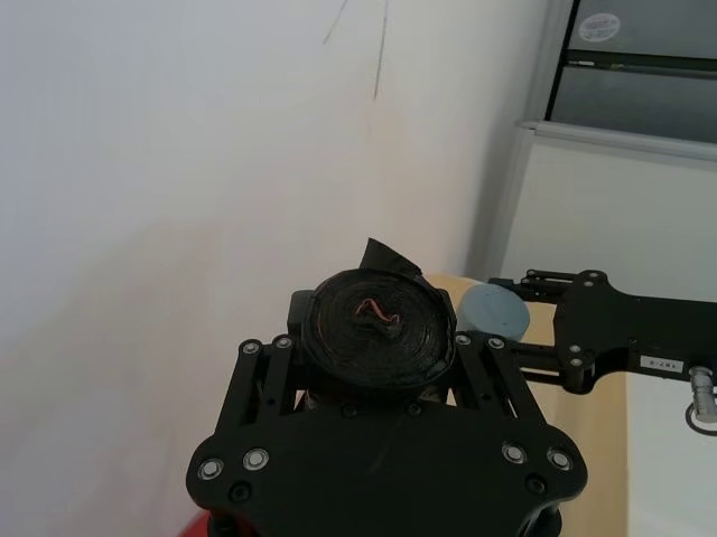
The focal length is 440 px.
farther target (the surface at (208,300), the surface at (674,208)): The surface at (674,208)
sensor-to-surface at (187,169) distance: 22.0 centimeters
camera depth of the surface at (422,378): 13.3 centimeters
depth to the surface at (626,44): 107.6 centimeters
